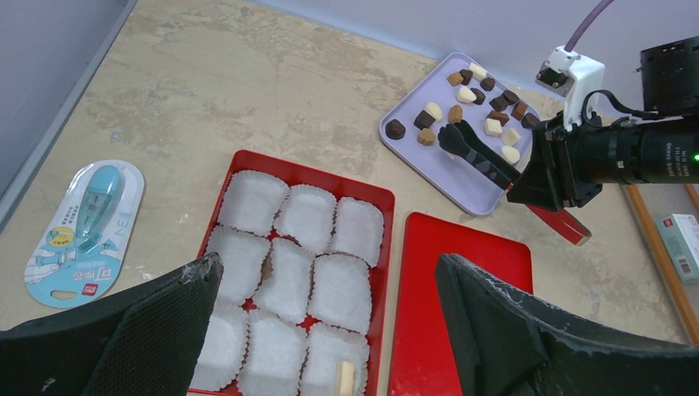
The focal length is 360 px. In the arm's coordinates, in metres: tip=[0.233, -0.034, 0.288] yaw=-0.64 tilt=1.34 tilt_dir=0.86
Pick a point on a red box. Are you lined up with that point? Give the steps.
Red box: at (292, 172)
Spot straight below the gripper: (278, 340)
Error right in the picture ≈ -0.004 m
Error up in the picture ≈ 0.191 m
Picture right, in the arm's axes = (cos(yaw), sin(yaw)) = (cos(-0.64), sin(-0.64)) = (0.802, -0.597)
Picture up, in the arm's axes = (-sin(yaw), cos(yaw)) = (0.597, 0.802)
Move = error right · picture right + error up · picture up = -0.004 · (0.802, -0.597) + 0.191 · (0.597, 0.802) = (0.111, 0.156) m
Goal = tip + move = (0.233, -0.034) + (0.111, 0.156) = (0.344, 0.122) m
Length of the move = √(0.111² + 0.156²) = 0.191 m
Lined up (within 0.02 m)? 0.191 ≥ 0.02, so no
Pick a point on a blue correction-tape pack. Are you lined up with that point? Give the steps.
Blue correction-tape pack: at (73, 264)
Spot straight below the gripper: (278, 340)
Error right in the picture ≈ -0.211 m
Error up in the picture ≈ 0.065 m
Picture right, in the arm's axes = (cos(yaw), sin(yaw)) = (cos(-0.64), sin(-0.64)) = (0.802, -0.597)
Picture up, in the arm's axes = (-sin(yaw), cos(yaw)) = (0.597, 0.802)
Move = error right · picture right + error up · picture up = -0.211 · (0.802, -0.597) + 0.065 · (0.597, 0.802) = (-0.130, 0.178) m
Goal = tip + move = (0.233, -0.034) + (-0.130, 0.178) = (0.103, 0.144) m
Length of the move = √((-0.130)² + 0.178²) = 0.220 m
Lined up (within 0.02 m)? 0.220 ≥ 0.02, so no
